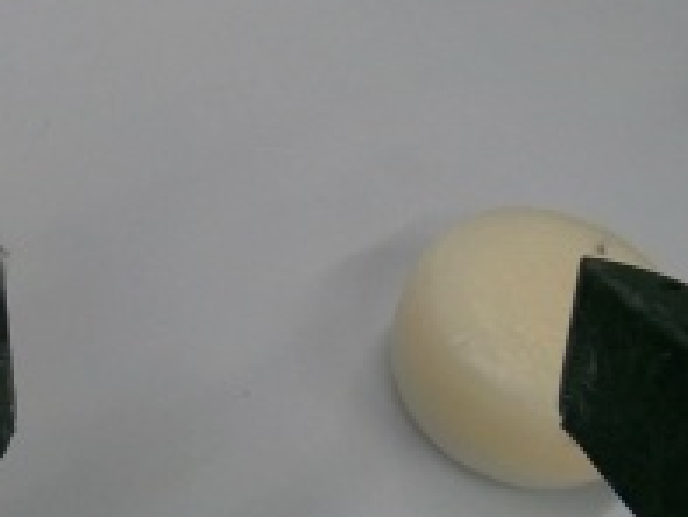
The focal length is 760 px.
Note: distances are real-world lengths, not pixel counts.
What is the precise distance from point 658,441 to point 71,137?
196 mm

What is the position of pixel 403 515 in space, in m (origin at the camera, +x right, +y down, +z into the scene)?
(0.013, 0.059, 0.179)

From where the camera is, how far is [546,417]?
16.8 centimetres

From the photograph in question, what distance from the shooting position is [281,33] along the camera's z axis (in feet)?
0.94

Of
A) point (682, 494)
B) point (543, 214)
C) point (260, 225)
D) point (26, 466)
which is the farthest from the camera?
point (260, 225)

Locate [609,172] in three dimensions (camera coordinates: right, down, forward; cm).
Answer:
(8.5, -2.8, 26.8)

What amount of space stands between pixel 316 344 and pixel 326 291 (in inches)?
0.71

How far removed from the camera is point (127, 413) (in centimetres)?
17.9

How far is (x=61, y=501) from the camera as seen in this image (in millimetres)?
163

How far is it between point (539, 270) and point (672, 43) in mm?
183

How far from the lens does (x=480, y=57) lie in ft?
0.97

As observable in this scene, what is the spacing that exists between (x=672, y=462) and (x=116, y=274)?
0.503 feet

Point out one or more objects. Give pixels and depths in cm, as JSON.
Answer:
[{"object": "soap", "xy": [504, 347], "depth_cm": 17.2}]

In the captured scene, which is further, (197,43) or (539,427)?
(197,43)

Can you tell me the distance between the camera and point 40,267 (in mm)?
200

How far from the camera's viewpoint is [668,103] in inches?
11.76

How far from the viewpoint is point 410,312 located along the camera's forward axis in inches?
7.20

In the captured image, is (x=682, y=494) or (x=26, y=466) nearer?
(x=682, y=494)
